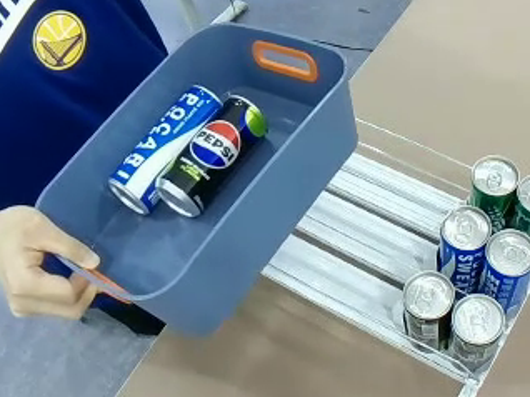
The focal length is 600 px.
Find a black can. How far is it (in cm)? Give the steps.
Pixel: (224, 140)
Opposite edges: (171, 206), (256, 105)
Apparent size = sqrt((256 - 171)^2 + (206 - 105)^2) = 132 px
Actual size ≈ 13.3 cm
Depth = focal length * actual size / apparent size = 600 * 13.3 / 132 = 60.5 cm
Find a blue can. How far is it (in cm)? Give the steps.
Pixel: (199, 105)
Opposite edges: (125, 202), (204, 89)
Apparent size = sqrt((204 - 125)^2 + (202 - 89)^2) = 138 px
Actual size ≈ 14.2 cm
Depth = focal length * actual size / apparent size = 600 * 14.2 / 138 = 61.7 cm
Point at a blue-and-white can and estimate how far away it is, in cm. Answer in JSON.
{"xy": [509, 252], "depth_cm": 57.6}
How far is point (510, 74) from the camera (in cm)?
86.2
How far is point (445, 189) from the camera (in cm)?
78.1
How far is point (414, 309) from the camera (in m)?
0.585
